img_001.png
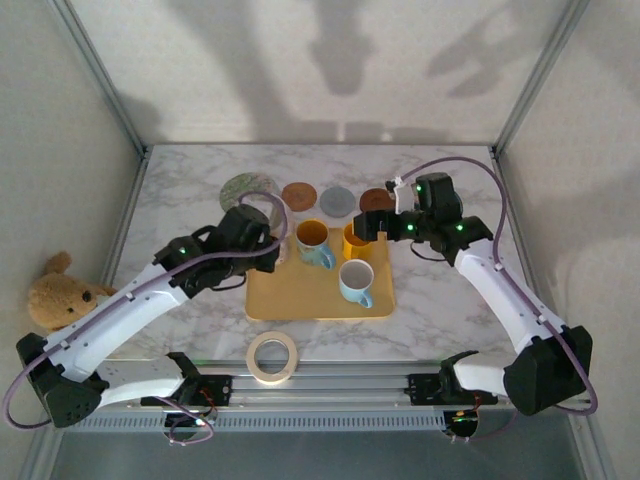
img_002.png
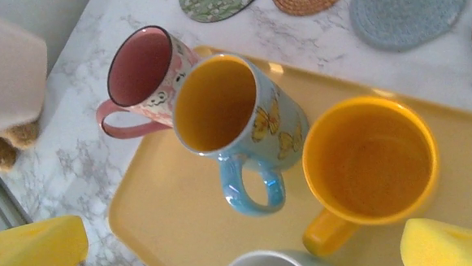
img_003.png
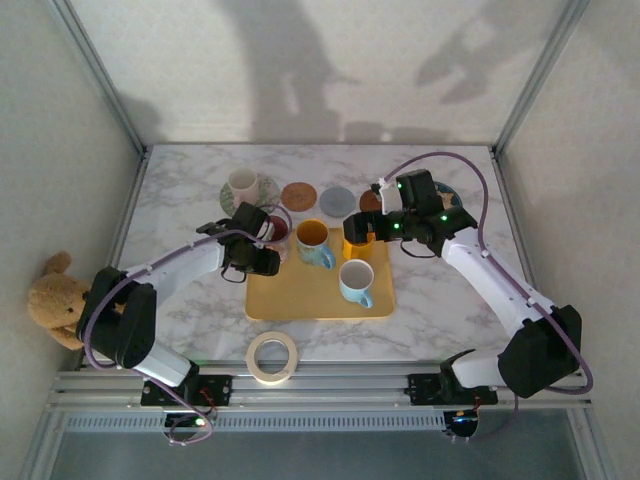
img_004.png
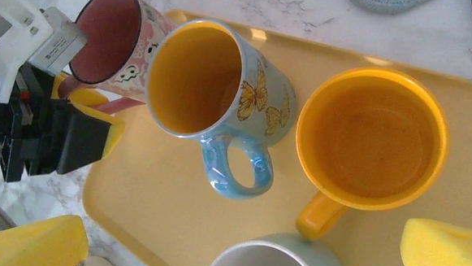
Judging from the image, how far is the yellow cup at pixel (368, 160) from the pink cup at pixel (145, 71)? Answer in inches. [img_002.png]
~9.5 inches

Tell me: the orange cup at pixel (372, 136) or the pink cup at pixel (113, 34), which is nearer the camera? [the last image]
The orange cup

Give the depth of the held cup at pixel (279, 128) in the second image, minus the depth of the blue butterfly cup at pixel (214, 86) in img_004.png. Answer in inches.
-2.0 inches

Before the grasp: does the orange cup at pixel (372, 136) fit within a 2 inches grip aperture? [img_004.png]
No

